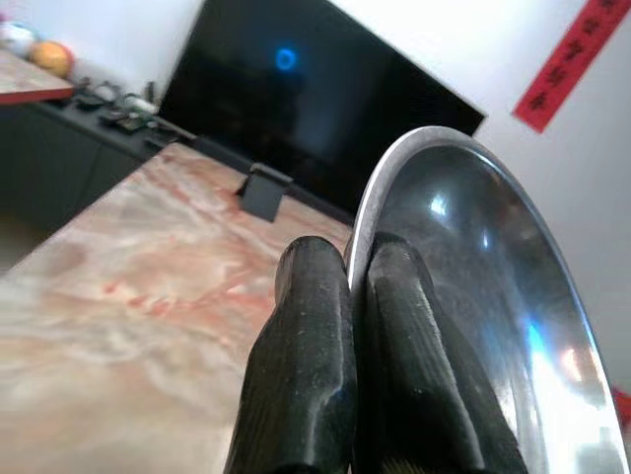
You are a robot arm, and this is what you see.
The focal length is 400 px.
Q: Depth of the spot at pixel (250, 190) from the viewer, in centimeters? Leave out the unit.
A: 66.0
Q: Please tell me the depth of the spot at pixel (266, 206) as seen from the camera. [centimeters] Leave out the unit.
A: 67.2
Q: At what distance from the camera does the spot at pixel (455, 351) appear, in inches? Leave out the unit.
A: 2.4
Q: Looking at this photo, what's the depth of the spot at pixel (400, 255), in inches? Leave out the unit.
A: 3.4
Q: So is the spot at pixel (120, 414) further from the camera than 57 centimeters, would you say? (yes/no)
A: no
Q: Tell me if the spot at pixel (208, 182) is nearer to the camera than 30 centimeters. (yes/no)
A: no
